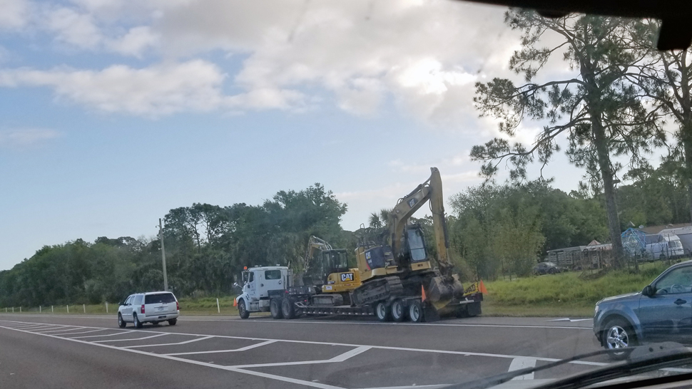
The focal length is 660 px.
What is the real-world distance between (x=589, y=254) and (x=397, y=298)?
1029cm

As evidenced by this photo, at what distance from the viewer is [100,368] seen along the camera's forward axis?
1417 centimetres

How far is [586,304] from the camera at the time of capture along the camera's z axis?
2112 centimetres

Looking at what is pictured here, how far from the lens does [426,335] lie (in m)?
16.3

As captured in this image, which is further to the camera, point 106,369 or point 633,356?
point 106,369

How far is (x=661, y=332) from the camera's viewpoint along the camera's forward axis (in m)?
9.23

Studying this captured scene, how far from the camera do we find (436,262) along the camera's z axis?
2273 cm

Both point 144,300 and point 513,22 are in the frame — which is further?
point 144,300

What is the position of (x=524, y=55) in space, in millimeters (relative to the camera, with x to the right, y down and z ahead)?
(5823, -4545, 21547)

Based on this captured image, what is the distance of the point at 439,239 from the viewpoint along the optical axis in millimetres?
22250

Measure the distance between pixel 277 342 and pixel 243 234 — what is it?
1455 inches

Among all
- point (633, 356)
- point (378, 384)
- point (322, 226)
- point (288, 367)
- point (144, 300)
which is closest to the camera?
point (633, 356)

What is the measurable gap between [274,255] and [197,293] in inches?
504

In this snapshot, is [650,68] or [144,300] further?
[144,300]

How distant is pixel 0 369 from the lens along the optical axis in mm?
15562

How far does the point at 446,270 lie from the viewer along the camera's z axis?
21.9 metres

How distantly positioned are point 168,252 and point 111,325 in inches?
1377

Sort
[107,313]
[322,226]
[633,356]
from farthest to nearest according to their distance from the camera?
[107,313], [322,226], [633,356]

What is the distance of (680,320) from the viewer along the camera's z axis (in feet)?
29.5

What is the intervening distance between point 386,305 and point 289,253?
2765cm

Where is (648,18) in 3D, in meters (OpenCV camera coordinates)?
(3.21, -1.87, 7.02)

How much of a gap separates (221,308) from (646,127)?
32.1m

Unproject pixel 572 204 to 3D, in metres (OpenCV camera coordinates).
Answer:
(11.42, 0.49, 33.34)
